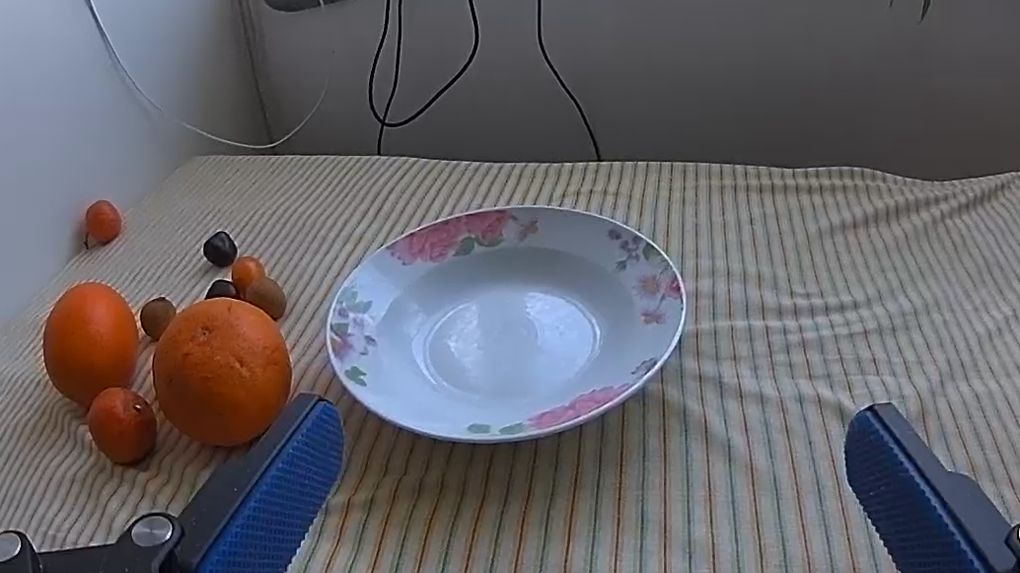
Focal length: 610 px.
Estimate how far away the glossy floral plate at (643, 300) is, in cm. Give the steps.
True size: about 17.4 cm
Edges: (326, 343), (685, 306)
Apparent size = sqrt((685 - 326)^2 + (343 - 306)^2) = 361 px
Depth = focal length * true size / apparent size = 610 * 17.4 / 361 = 29.4 cm
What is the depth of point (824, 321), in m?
0.320
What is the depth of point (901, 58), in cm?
53.8
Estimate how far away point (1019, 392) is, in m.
0.256
